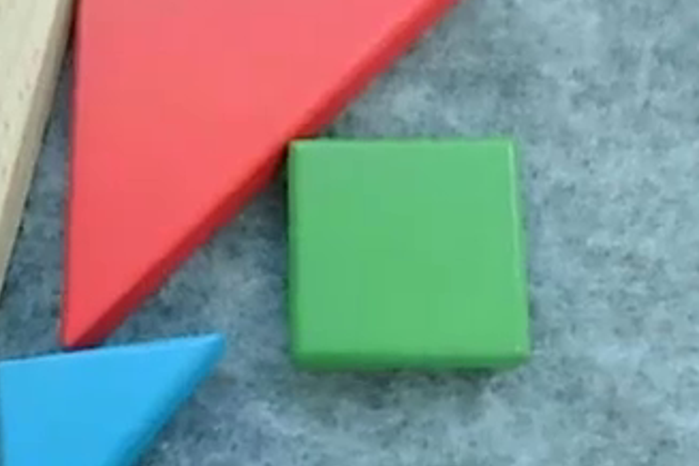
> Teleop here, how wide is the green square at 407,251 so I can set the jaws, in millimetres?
35 mm.
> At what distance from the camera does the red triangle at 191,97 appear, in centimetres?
15.2 cm.
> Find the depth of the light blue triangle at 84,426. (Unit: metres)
0.139 m.
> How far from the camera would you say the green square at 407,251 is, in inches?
5.6 in.
